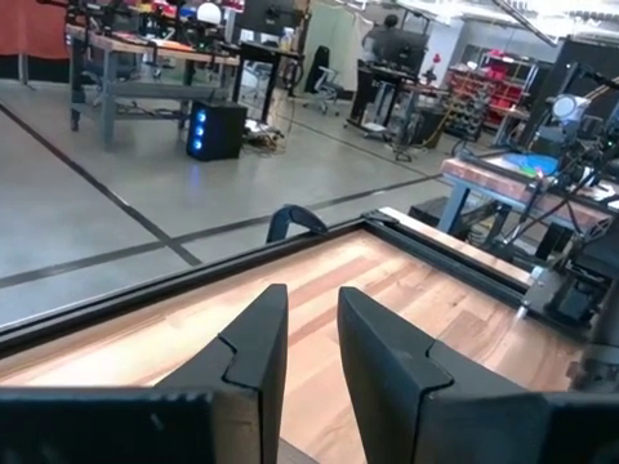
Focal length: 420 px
what depth is the point at [383, 105] at
I need it in metres. Round it. Answer in a sentence. The point at [383, 105] sits about 5.3 m away.
Compare the point at [231, 228] with the point at [160, 34]: which one is closer to the camera? Tell me briefly. The point at [231, 228].
The point at [459, 221] farther than the point at [418, 315] by in metres? Round it. Answer in a sentence. The point at [459, 221] is farther by 1.2 m.
Under 0.12 m from the camera, the point at [267, 321]? Answer yes or no. yes
What distance is the point at [219, 320] from the camera at in metres? Round it. Answer in a sentence. That's 0.5 m.
Distance between the point at [231, 228] and the point at [459, 221] please
I need it in metres. Round it. Tell me briefly. Roughly 1.4 m in a straight line.
